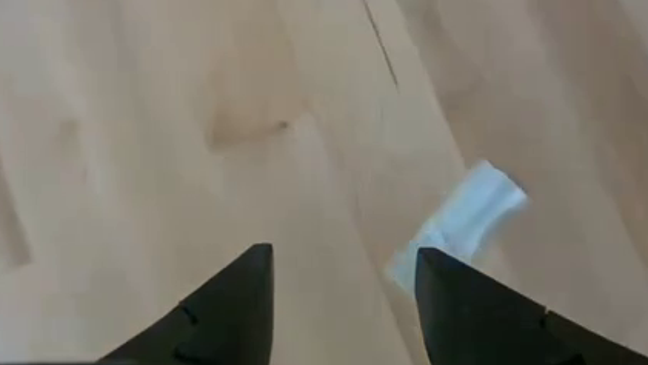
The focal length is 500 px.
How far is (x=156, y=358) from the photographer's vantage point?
0.060 metres

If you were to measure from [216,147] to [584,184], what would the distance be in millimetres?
150

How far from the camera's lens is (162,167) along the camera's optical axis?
21.2cm

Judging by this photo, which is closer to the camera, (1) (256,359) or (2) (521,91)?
(1) (256,359)

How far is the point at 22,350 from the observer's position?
0.212m

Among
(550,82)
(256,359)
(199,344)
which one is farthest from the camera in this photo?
(550,82)

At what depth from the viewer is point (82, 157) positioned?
0.706 ft

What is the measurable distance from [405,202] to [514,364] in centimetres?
13.8

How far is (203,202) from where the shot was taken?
21.0 cm

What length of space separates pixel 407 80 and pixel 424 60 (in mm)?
11

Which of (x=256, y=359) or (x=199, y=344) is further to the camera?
(x=256, y=359)

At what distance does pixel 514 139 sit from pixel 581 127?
0.026m

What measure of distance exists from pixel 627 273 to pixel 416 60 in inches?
4.62

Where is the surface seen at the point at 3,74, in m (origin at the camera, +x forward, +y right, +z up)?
(0.221, -0.147, 0.050)

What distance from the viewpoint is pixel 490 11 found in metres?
0.206

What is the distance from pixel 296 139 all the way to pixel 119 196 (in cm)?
8.1

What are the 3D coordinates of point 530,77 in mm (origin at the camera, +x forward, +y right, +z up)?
(203, 83, 42)

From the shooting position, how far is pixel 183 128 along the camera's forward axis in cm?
21.3

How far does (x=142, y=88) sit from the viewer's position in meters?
0.215

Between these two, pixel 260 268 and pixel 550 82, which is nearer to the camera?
pixel 260 268

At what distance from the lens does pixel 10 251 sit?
216mm

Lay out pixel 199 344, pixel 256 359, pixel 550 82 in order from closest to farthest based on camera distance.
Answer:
pixel 199 344 < pixel 256 359 < pixel 550 82

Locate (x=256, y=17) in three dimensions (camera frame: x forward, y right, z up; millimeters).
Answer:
(215, -29, 71)
